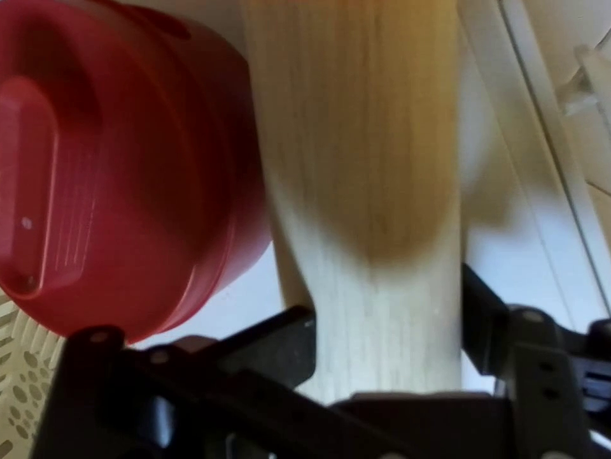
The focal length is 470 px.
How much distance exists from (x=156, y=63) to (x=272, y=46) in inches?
1.47

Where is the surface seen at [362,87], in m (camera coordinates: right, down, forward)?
(0.014, -0.034, 0.114)

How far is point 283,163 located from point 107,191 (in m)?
0.059

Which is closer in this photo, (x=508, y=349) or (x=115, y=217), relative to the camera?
(x=508, y=349)

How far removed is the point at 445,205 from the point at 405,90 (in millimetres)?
34

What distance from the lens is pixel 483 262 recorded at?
0.550 feet

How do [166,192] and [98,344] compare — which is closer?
[98,344]

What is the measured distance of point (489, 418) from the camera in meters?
0.091

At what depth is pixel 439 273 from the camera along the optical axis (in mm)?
135

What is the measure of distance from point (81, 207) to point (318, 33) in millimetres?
92

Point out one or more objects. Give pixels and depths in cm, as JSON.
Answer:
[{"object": "rolling pin", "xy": [367, 192], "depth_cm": 12.4}, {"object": "red lidded container", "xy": [111, 192], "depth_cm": 14.5}]

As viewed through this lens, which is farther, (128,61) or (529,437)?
(128,61)

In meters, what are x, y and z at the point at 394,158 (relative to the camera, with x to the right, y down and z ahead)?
(0.023, -0.018, 0.121)

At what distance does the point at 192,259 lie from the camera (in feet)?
0.464

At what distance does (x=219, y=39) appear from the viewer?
0.577 ft

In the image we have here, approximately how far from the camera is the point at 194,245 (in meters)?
0.140

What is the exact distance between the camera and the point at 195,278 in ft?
0.476

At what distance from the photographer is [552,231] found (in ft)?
0.514
